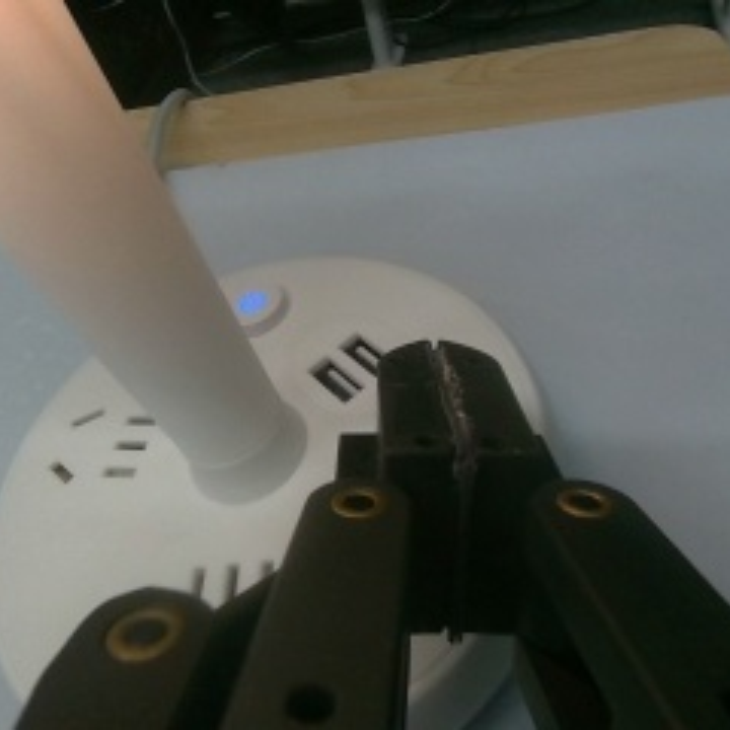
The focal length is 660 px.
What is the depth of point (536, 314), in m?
0.18
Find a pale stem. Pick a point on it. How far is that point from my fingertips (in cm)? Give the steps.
Where the fingertips would meet: pixel (419, 403), depth ≈ 11.2 cm
Pale stem: pixel (74, 196), depth ≈ 7.6 cm
Ahead = object depth − fingertip depth = 7.6 − 11.2 = -3.6 cm
Right of the fingertips ≈ -4.3 cm
Down from the fingertips ≈ -2.6 cm
Straight-line distance = √(ahead² + right² + down²) = √((-3.6)² + (-4.3)² + (-2.6)²) = 6.2 cm
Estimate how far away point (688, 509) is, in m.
0.14
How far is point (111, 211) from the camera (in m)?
0.08
